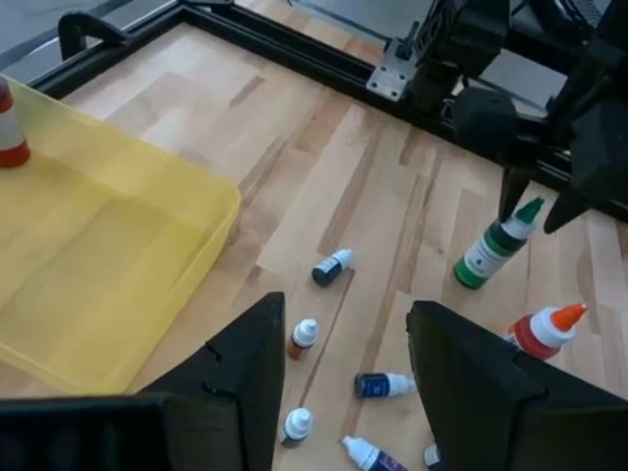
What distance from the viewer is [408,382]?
0.339 metres

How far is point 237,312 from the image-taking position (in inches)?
13.87

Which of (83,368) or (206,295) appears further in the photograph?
(206,295)

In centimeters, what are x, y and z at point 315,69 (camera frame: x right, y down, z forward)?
(0.3, -23.2, 59.5)

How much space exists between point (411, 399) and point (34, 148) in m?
0.411

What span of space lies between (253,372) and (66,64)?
51.8cm

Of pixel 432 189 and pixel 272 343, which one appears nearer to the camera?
pixel 272 343

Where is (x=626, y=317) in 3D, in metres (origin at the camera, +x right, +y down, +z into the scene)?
(0.349, 0.091, 0.468)

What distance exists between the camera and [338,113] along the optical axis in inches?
22.30

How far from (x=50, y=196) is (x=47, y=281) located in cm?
8.9

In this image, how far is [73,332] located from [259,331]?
0.287 metres

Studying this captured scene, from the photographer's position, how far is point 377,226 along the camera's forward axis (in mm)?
455

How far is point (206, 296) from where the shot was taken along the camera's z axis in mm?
354

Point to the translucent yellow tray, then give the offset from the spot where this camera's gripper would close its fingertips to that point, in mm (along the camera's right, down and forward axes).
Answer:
(47, 262), offset (-223, 1, 226)

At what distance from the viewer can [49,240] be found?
0.348 metres

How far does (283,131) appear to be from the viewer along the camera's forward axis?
0.513 meters

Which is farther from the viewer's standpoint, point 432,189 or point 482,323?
point 432,189

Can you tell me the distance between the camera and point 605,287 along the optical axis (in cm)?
49.0
